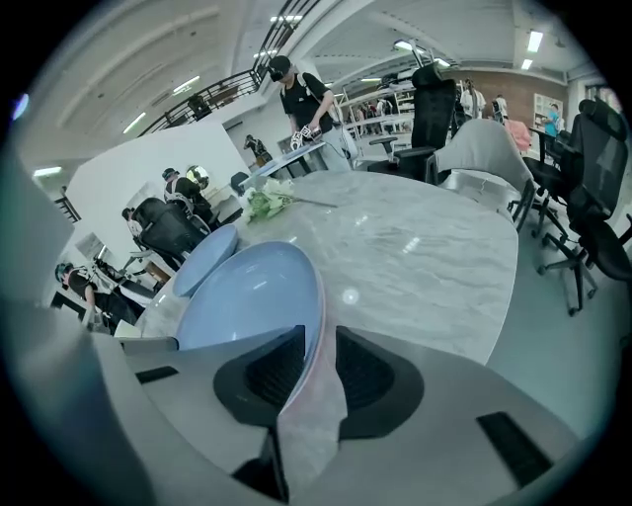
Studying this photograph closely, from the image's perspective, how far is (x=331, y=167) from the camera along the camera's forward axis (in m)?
1.34

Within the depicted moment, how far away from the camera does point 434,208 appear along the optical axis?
0.641 ft

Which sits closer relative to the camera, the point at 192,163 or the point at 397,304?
the point at 397,304

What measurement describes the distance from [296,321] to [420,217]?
0.22 metres

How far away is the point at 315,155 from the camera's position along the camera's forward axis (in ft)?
4.14

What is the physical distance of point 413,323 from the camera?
0.12 meters

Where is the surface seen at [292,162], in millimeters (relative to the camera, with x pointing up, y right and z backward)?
(778, -220, -1132)

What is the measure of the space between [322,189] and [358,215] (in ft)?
0.61

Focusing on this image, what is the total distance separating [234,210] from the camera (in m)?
3.04

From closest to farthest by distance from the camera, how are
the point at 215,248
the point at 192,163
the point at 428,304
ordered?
the point at 428,304 → the point at 215,248 → the point at 192,163

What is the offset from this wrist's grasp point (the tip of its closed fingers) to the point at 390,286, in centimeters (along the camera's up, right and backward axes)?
(1.9, 8.4, -4.3)

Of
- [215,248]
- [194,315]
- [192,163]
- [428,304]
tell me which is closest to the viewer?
[428,304]

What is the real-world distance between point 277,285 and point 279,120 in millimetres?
6352

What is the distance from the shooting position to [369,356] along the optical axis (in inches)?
2.66

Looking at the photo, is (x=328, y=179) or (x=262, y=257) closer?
(x=262, y=257)

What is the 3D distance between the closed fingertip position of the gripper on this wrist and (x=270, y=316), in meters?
0.07

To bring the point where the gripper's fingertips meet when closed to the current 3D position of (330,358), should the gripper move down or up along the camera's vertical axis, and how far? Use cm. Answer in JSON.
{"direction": "down", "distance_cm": 4.5}

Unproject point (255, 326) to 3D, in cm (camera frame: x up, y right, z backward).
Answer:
(-8.6, -7.6, -15.9)

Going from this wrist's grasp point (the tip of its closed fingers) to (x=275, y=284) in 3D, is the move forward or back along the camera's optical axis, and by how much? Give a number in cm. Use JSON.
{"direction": "forward", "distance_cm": 7.5}

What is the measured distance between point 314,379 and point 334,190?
370mm

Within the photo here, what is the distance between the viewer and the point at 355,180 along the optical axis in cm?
35.4

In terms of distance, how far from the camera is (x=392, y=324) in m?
0.12

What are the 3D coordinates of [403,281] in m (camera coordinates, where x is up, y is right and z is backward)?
(-0.029, 0.091, -0.146)

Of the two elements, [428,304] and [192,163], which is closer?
[428,304]

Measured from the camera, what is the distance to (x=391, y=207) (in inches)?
9.16

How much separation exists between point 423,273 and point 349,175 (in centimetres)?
35.0

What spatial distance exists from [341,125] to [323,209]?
55.54 inches
